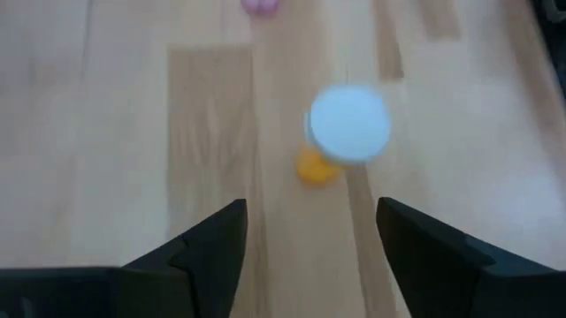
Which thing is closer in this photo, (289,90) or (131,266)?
(131,266)

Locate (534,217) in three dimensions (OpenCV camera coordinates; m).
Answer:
(0.143, 0.032, 0.163)

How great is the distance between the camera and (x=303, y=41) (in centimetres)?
17.3

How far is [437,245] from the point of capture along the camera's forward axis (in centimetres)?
7.0

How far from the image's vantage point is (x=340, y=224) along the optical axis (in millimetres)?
151

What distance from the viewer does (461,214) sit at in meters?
0.159

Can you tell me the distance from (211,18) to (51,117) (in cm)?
10.2

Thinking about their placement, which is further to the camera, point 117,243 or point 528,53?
point 528,53

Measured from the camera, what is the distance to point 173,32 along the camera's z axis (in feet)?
0.543

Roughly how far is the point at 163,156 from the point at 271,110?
0.062 m

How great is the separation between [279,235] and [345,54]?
114mm

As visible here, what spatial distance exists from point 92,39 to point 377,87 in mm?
166

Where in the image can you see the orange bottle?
[340,132]

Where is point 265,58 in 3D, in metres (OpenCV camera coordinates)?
(-0.012, -0.060, 0.167)

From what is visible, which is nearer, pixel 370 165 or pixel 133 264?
pixel 133 264

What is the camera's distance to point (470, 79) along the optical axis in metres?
0.180

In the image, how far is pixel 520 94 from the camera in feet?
0.592

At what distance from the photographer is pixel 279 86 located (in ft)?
0.540
